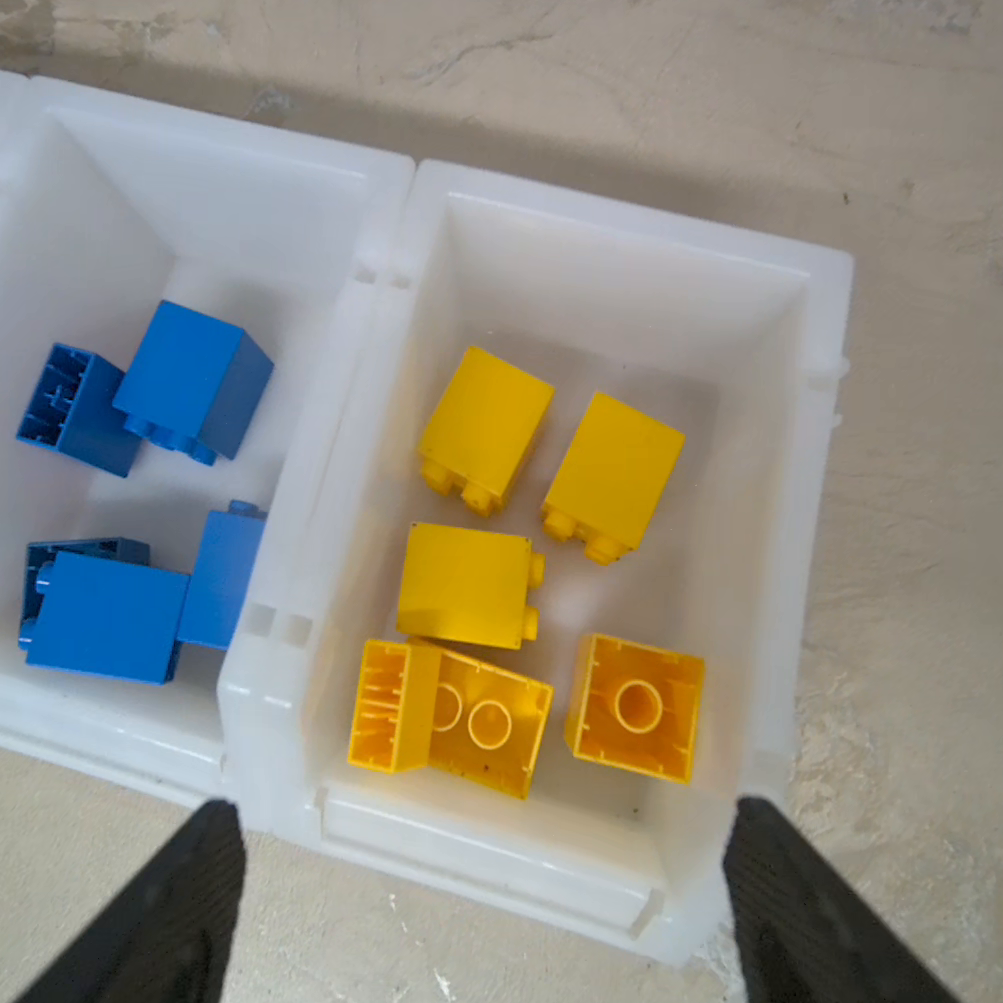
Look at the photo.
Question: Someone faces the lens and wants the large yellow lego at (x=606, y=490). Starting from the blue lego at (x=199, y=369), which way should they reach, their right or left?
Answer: Left

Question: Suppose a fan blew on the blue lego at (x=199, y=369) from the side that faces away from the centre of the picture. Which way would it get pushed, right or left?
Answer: Right

